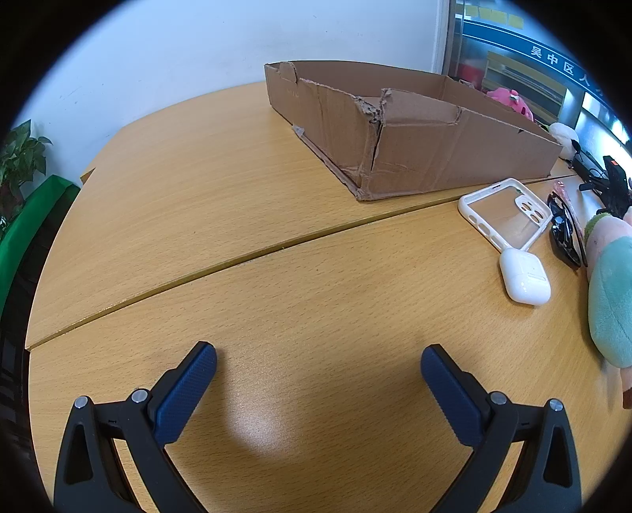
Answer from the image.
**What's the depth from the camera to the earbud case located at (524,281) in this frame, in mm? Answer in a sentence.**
The camera is separated from the earbud case located at (524,281) by 124 millimetres.

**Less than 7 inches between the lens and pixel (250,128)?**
No

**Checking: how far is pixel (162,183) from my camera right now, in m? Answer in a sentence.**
Pixel (162,183) lies at roughly 0.202 metres from the camera.

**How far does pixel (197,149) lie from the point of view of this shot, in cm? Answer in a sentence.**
In this image, the depth of pixel (197,149) is roughly 24.2 centimetres.

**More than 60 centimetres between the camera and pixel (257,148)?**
No

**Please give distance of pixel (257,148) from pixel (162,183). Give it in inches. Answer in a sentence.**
As the crow flies, pixel (257,148) to pixel (162,183) is 4.2 inches.

